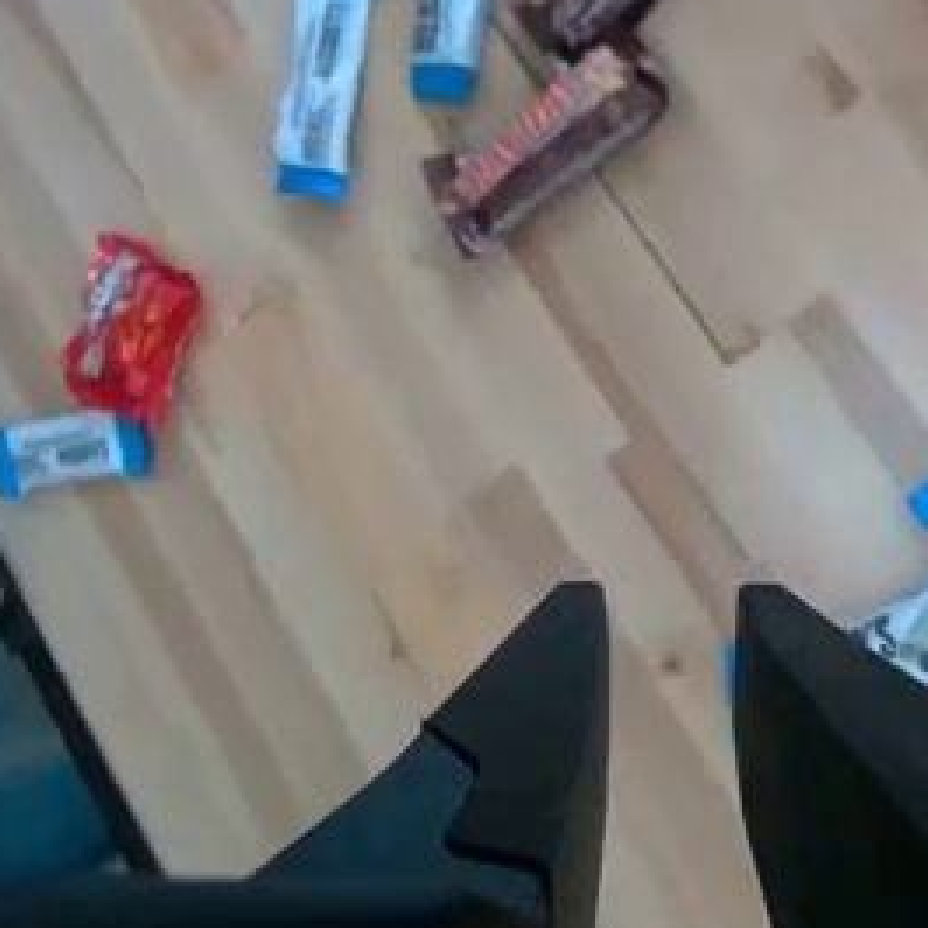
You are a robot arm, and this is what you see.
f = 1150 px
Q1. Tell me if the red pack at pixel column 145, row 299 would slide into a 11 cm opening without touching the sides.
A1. Yes

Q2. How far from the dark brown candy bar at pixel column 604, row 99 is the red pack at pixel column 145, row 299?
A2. 22.7 cm

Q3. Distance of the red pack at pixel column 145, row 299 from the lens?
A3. 48.7 cm

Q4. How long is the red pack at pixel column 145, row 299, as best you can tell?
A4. 7.0 cm

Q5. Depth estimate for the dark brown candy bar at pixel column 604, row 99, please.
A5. 38.2 cm

